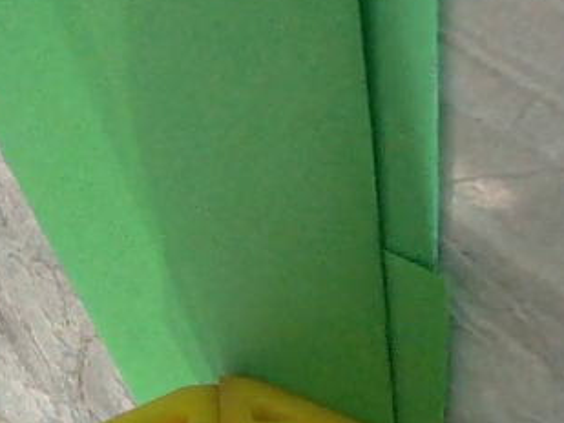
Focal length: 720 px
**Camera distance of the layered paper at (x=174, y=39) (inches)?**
approx. 3.1 inches

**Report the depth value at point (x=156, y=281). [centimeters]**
approx. 10.0 centimeters

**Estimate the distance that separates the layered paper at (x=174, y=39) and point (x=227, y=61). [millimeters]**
approx. 9 millimeters

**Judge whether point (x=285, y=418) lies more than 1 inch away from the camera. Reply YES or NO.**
YES

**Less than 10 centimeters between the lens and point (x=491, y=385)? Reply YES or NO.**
YES

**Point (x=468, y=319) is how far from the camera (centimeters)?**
approx. 6.7 centimeters

